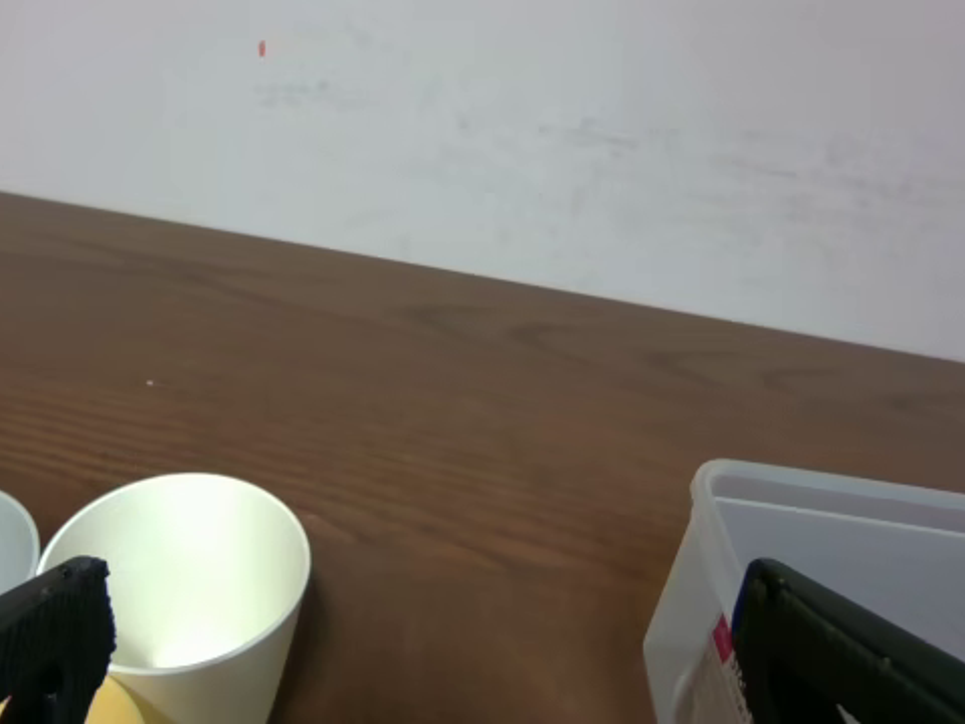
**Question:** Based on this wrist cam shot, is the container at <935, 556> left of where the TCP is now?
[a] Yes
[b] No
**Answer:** [b] No

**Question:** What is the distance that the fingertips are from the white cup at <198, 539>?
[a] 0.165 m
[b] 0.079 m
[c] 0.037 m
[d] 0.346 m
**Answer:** [a] 0.165 m

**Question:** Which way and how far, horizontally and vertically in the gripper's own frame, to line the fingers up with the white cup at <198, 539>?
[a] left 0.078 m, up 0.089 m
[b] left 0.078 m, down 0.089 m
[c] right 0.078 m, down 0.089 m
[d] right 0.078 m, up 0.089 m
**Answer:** [b] left 0.078 m, down 0.089 m

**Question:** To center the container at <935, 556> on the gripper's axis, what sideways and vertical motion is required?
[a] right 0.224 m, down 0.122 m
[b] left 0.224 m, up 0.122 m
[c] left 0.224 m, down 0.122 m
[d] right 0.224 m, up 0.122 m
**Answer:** [a] right 0.224 m, down 0.122 m

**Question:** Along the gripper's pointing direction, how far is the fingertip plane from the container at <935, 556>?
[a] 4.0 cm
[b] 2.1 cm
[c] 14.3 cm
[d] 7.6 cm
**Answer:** [c] 14.3 cm

